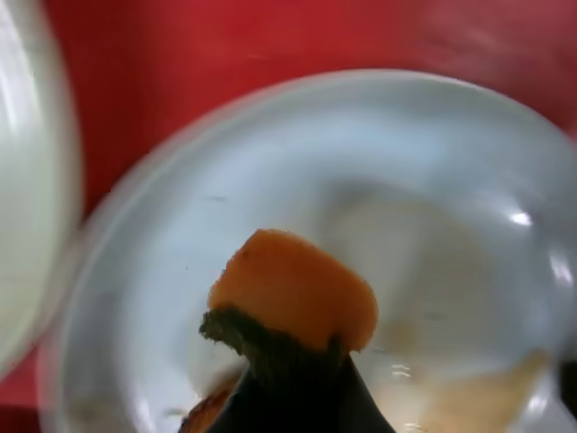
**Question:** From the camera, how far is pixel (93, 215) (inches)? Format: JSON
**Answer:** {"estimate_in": 4.7}

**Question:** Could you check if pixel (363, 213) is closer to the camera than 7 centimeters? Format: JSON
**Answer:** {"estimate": false}

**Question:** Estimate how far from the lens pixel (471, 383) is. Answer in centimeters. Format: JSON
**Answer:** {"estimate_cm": 15.1}

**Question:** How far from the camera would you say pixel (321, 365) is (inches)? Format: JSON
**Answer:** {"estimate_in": 2.9}

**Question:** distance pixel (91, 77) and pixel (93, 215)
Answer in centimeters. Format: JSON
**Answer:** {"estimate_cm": 4.0}

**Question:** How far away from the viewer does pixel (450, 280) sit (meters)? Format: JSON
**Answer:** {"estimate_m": 0.138}

